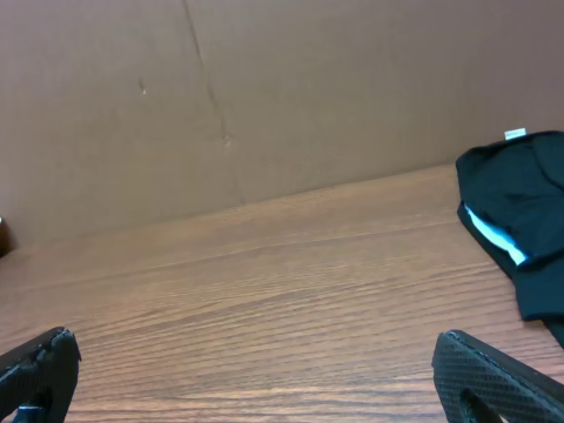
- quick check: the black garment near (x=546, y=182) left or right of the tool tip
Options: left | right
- right
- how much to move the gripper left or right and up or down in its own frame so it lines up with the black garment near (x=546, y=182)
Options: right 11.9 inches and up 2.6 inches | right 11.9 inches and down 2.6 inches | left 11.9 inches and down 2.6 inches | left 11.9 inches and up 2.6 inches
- right 11.9 inches and down 2.6 inches
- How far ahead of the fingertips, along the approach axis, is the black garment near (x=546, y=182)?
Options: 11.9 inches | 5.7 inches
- 11.9 inches
